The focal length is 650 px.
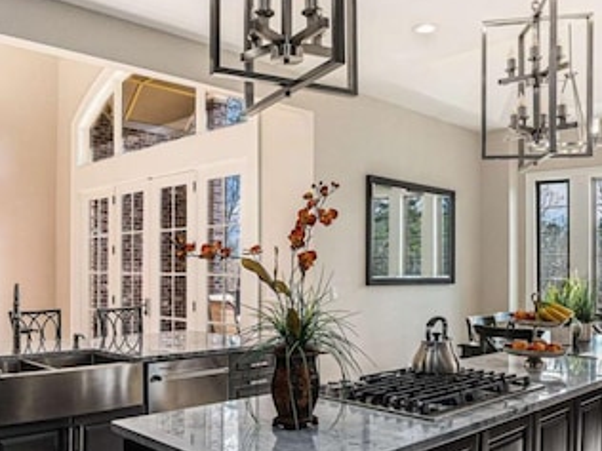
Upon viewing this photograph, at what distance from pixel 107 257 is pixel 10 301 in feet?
4.98

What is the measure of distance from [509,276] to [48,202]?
18.6 feet

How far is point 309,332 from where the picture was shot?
6.50 feet

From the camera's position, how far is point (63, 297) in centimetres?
822

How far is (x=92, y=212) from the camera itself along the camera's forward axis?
7824 mm

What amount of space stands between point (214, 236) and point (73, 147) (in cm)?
307

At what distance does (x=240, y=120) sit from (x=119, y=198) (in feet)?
7.14

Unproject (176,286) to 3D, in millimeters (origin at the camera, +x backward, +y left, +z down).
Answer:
(-6628, 1298, 633)

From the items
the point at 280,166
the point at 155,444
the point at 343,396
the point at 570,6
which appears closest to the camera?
the point at 155,444

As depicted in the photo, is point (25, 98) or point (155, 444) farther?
point (25, 98)

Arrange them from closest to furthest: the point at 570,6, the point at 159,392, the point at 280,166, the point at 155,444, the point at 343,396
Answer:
the point at 155,444 < the point at 343,396 < the point at 159,392 < the point at 570,6 < the point at 280,166

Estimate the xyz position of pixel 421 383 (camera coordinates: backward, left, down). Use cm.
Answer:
(-262, -46, 62)

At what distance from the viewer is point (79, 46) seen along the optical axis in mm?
3912

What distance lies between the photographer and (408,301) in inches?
259

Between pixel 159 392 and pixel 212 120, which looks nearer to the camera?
pixel 159 392

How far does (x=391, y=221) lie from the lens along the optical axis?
636 cm

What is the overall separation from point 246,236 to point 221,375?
205 centimetres

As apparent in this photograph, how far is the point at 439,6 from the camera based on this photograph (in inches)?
173

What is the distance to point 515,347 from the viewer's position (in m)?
3.25

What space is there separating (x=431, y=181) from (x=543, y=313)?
357cm

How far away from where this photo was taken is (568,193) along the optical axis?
771 centimetres

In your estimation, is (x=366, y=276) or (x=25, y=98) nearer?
(x=366, y=276)

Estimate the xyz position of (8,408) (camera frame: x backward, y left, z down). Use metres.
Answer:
(-2.91, 1.39, 0.87)
